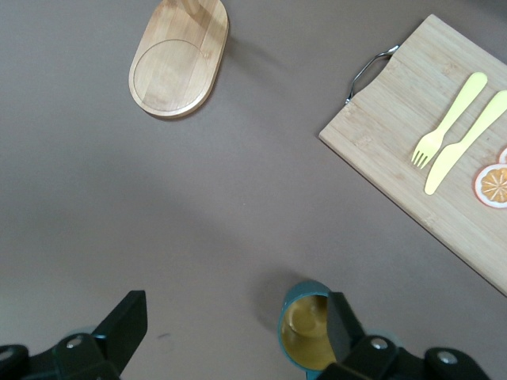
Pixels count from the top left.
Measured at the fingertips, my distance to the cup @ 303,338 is 27 centimetres.
